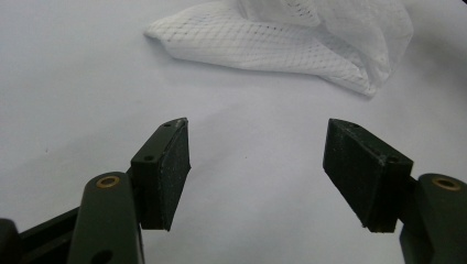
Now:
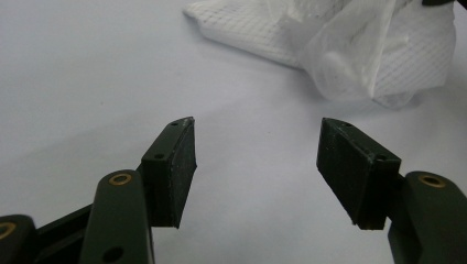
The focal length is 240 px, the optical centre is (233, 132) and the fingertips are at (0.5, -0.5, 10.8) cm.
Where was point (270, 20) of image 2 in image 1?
[242, 25]
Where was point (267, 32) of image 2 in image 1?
[240, 40]
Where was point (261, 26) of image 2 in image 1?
[234, 35]
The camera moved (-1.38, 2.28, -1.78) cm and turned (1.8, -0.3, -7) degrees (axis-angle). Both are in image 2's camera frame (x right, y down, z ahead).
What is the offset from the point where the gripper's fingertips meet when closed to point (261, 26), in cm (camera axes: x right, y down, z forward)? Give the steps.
Match in image 1: (234, 35)
Lens distortion: small
With the camera's turn undone = (234, 35) rotated by (-1.8, 0.3, 7) degrees = (246, 45)
Shift in y = 45 - 26 = 19 px
Pixels from centre = 45 - 132 = -87 px
Depth = (focal length · move down - pixels from centre · move ahead) / shift = (240 · 2.28 - (-87) · (-1.78)) / 19 = (547.2 - 154.86) / 19 = 392.34 / 19 = 20.6 cm
Right of the camera = (x - centre x) · depth / focal length = (261 - 233) · 20.6 / 240 = 2.4 cm
Down from the camera = (y - centre y) · depth / focal length = (26 - 132) · 20.6 / 240 = -9.1 cm
Offset = (right, down, depth) - fingertips = (2.4, -9.1, 20.6) - (0.5, -0.5, 10.8) = (1.9, -8.6, 9.8) cm
Between the fingers? no
